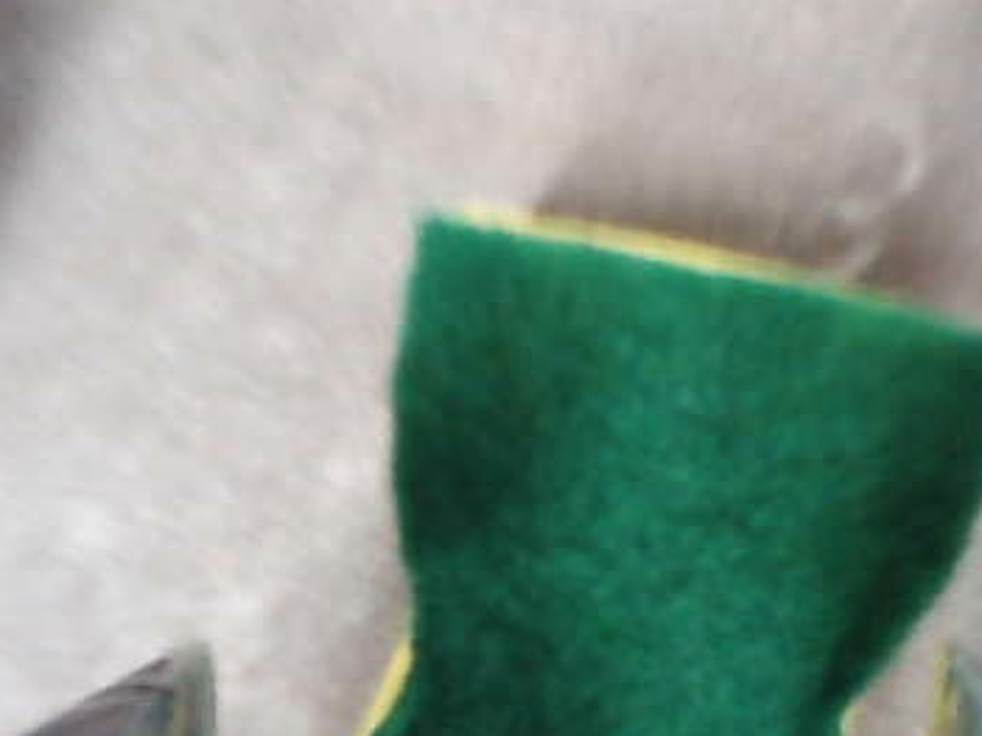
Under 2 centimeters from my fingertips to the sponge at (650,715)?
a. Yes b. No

a. Yes

